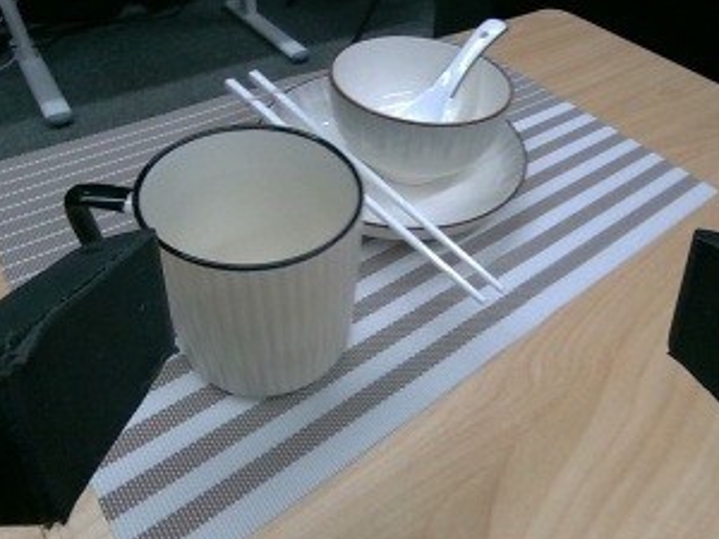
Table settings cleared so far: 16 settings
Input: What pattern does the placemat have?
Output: Grey-brown and white stripes
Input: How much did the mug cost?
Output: I can't tell the mug's price from the photo.
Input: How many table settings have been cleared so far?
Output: So far, 16 table settings have been cleared.
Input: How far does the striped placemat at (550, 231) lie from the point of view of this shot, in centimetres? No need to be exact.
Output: 35 centimeters.
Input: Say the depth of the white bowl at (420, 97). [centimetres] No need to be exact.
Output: 36 centimeters.
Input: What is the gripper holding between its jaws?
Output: Nothing, the jaws are open
